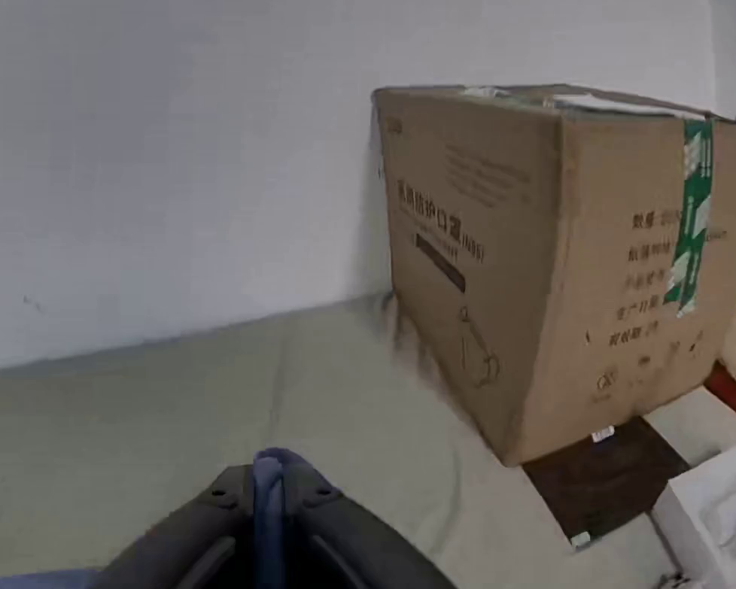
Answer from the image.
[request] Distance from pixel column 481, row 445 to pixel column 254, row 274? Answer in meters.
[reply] About 0.637 m.
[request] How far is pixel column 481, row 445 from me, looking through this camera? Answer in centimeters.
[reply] About 65.9 cm.
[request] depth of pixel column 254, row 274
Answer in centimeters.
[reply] About 99.4 cm.
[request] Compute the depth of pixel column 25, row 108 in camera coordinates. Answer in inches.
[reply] About 25.5 in.
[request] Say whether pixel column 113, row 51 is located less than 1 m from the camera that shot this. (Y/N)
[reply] Y.
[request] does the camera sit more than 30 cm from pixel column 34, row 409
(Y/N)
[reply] Y.
